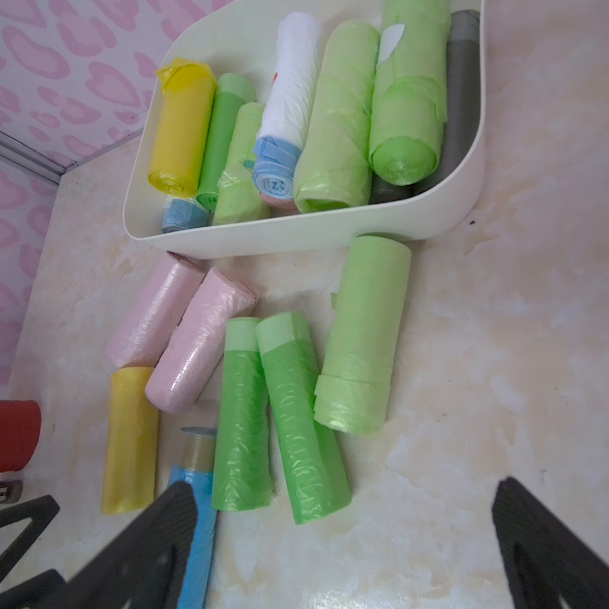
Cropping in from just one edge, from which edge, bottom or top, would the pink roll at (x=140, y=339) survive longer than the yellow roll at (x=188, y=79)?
top

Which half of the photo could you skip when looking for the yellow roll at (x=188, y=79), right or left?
right

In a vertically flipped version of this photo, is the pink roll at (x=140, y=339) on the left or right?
left

